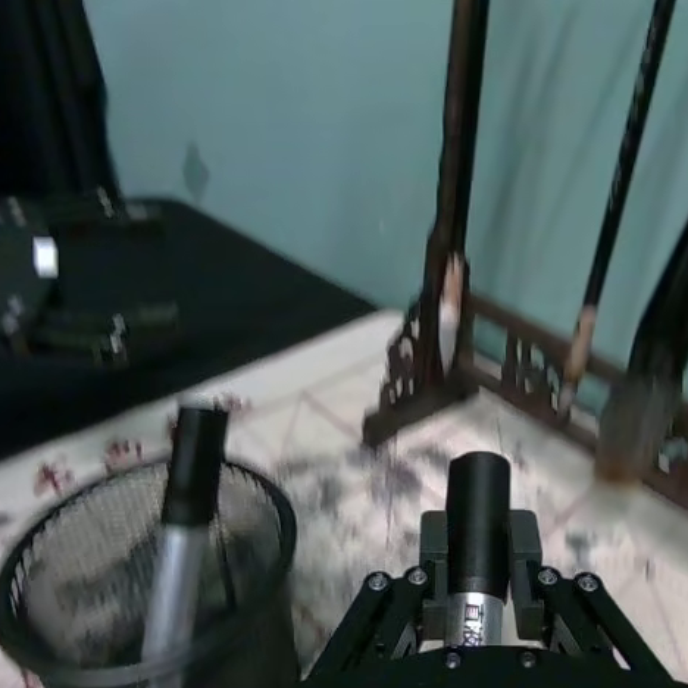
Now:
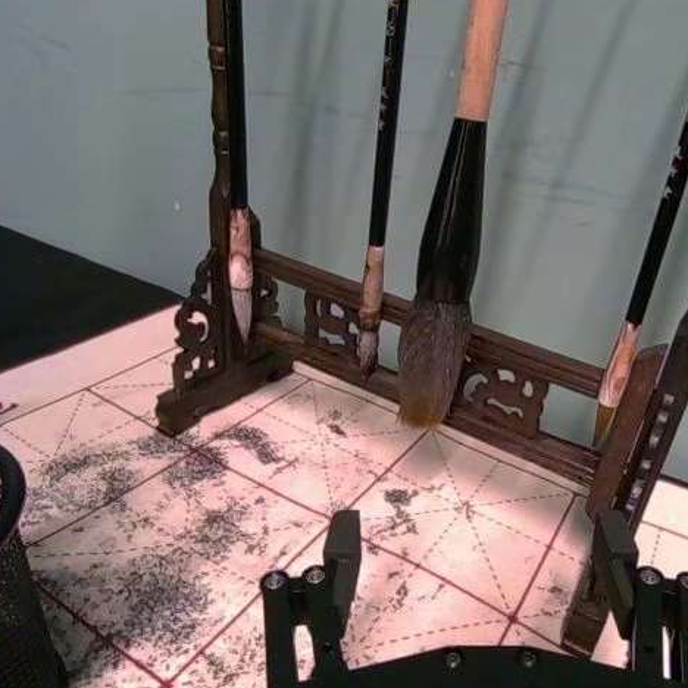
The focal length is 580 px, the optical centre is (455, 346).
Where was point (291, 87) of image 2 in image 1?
[503, 124]
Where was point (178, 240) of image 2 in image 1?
[381, 256]
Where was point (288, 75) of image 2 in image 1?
[501, 112]
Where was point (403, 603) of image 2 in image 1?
hidden
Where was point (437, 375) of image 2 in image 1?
[641, 444]
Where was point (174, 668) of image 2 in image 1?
hidden
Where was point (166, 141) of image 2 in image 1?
[381, 168]
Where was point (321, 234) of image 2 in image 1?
[516, 264]
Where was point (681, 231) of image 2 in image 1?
out of view
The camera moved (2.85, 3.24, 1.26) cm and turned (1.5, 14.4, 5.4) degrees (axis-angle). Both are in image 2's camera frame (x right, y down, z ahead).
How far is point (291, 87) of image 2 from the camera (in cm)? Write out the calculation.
In image 1: (503, 124)
Lens distortion: small
With the camera's turn undone = (503, 124) rotated by (-1.5, -14.4, -5.4) degrees = (336, 141)
Parallax in y = 141 − 87 = 54 px
Pixels from centre = 141 − 346 = -205 px
Depth = (focal length × move down − pixels from centre × move ahead) / parallax = (580 × 3.24 − (-205) × 1.26) / 54 = (1879.2 − (-258.3)) / 54 = 2137.5 / 54 = 39.6 cm
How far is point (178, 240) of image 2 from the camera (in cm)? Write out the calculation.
In image 1: (381, 256)
Lens distortion: small
With the camera's turn undone = (381, 256) rotated by (-1.5, -14.4, -5.4) degrees = (217, 281)
Parallax in y = 281 − 240 = 41 px
Pixels from centre = 281 − 346 = -65 px
Depth = (focal length × move down − pixels from centre × move ahead) / parallax = (580 × 3.24 − (-65) × 1.26) / 41 = (1879.2 − (-81.9)) / 41 = 1961.1 / 41 = 47.8 cm
